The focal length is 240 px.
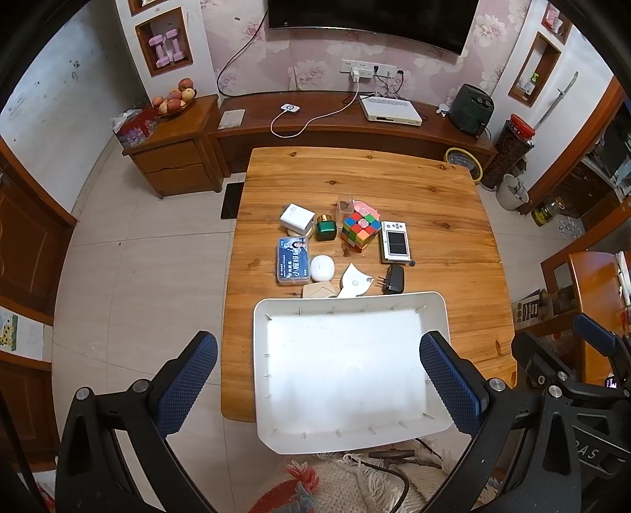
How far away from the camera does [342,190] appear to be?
54.1cm

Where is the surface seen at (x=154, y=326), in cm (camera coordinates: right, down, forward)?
(-82.5, 31.7, 100.4)

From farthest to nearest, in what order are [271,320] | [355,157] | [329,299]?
[355,157] → [271,320] → [329,299]

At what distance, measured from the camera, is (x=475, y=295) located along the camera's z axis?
457mm

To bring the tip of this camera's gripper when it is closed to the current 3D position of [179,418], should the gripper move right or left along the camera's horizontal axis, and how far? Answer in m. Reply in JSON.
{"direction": "left", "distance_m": 0.054}

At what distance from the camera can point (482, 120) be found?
1.000m

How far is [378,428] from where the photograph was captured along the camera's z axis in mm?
348

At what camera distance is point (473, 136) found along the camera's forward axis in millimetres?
1136

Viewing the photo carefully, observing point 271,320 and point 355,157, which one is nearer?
point 271,320

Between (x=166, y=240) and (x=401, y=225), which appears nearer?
(x=401, y=225)

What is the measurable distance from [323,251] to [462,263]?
0.322 meters

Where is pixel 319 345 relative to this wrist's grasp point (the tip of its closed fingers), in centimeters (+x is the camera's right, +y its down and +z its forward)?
(0.5, 10.8, 27.9)

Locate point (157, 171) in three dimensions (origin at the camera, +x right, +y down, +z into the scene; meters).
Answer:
(-0.894, -0.517, 1.073)

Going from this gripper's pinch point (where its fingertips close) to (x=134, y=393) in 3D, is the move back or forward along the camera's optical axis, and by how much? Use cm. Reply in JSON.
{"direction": "back", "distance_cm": 7.1}

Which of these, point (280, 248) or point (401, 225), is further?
point (401, 225)

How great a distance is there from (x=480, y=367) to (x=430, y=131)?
48.26 inches

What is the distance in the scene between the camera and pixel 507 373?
0.387m

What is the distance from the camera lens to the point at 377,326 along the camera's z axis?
0.426m

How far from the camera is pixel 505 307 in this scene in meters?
0.448

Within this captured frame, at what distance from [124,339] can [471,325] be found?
149.2cm

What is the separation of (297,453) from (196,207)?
136.0 centimetres

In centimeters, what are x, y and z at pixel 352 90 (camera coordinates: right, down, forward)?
(22.2, -106.5, 120.1)

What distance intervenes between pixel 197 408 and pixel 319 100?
1.713 metres

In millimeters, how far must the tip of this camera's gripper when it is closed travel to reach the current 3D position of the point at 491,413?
98

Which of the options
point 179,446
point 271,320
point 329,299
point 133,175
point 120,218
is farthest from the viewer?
point 133,175

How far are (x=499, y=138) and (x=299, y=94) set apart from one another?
4.401 ft

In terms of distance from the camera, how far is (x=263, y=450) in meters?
0.817
